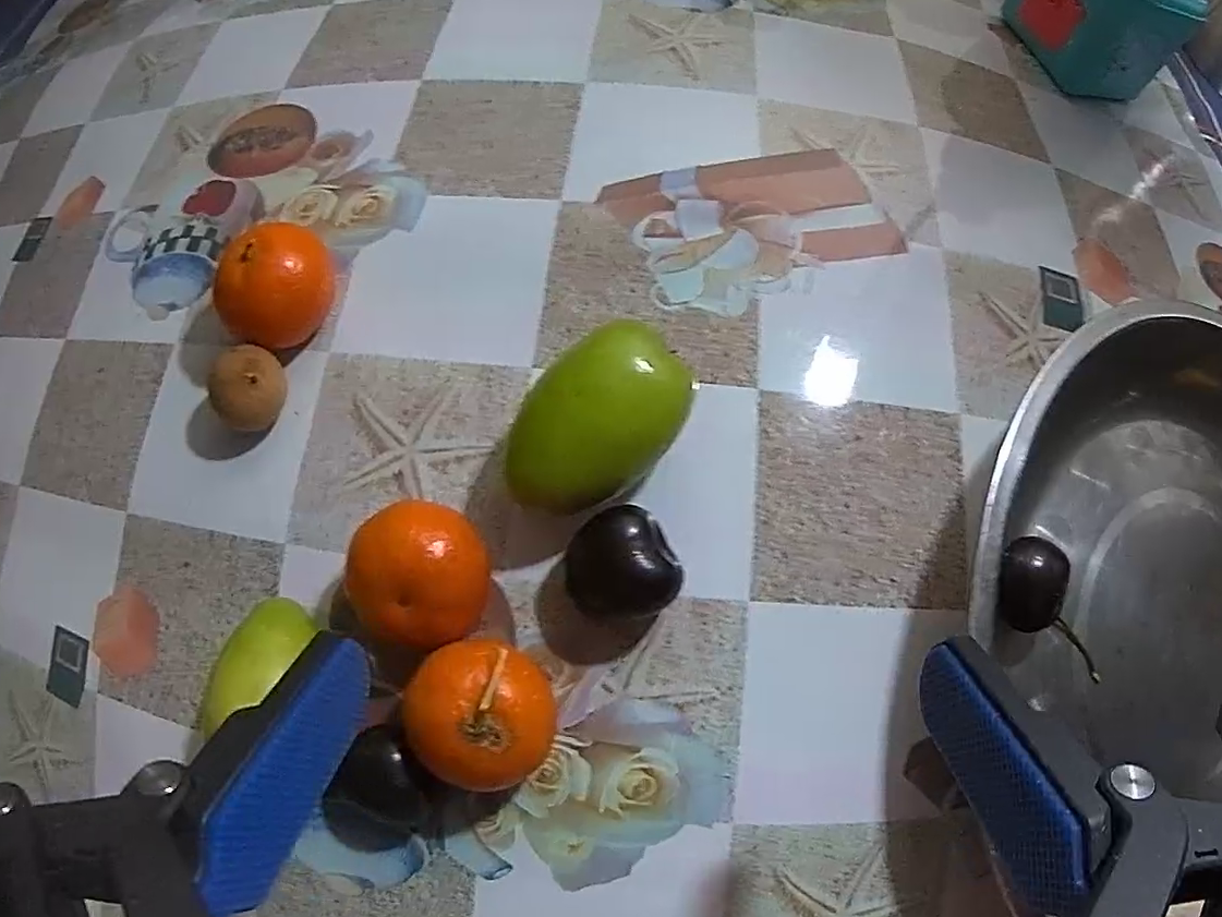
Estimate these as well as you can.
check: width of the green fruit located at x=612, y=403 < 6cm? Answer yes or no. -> Yes.
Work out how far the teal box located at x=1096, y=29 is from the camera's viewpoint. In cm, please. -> 21.5
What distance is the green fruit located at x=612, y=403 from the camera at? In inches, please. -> 6.2
